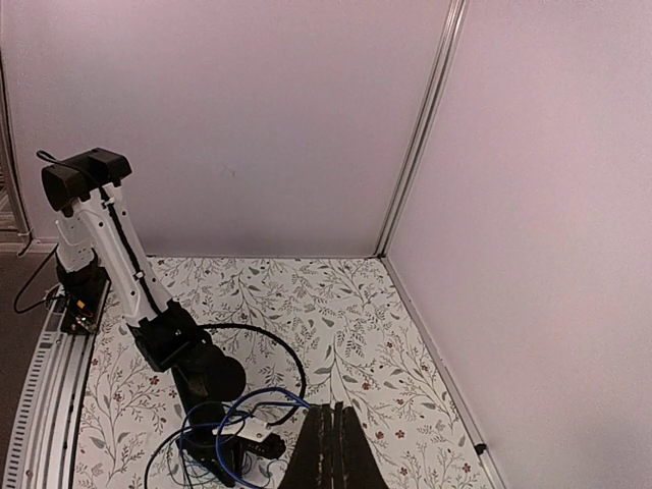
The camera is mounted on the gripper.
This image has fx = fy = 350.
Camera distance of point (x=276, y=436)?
Roughly 39.9 centimeters.
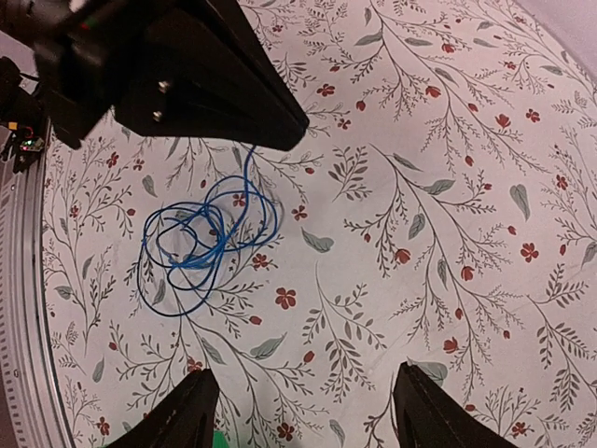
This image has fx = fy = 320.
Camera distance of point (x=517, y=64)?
Roughly 26.7 centimeters.
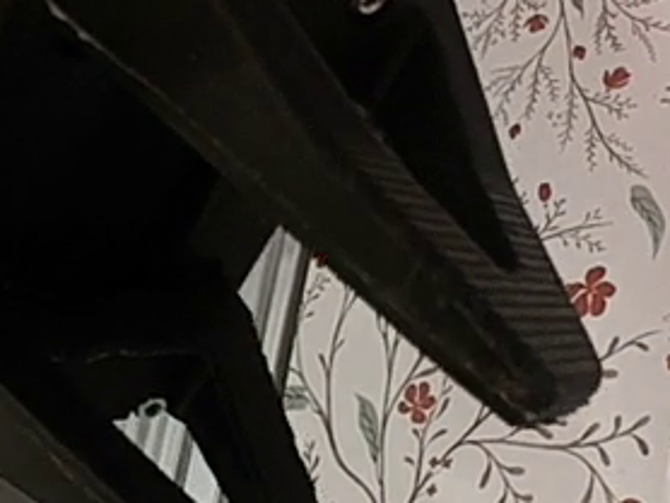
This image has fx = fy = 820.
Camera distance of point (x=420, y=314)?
Roughly 7.9 centimeters.
